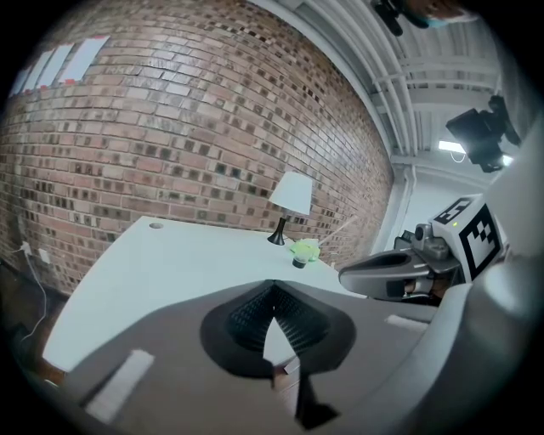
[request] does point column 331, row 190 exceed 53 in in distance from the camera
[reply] no
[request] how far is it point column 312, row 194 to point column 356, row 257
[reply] Close to 72.2 in.
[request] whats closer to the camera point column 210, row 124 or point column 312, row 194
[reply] Closer: point column 210, row 124
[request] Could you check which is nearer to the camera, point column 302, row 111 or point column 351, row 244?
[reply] That would be point column 302, row 111.
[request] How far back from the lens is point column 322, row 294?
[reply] Approximately 2.8 in.
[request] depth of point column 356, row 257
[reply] Its depth is about 78.1 in.
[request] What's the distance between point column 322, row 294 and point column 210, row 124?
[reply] My estimate is 27.3 in.
